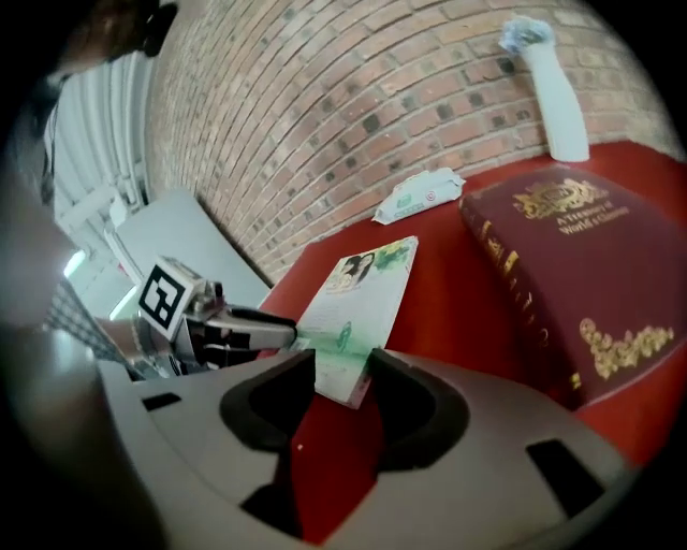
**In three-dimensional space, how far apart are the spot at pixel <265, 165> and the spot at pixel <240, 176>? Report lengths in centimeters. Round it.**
approximately 18 centimeters

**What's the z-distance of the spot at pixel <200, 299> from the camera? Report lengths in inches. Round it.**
approximately 6 inches

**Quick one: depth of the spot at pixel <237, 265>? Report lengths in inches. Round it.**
approximately 35 inches

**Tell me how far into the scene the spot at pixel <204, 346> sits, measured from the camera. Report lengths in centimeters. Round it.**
approximately 14 centimeters

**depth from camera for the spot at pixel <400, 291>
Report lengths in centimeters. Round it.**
approximately 16 centimeters

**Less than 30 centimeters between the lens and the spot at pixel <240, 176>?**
no

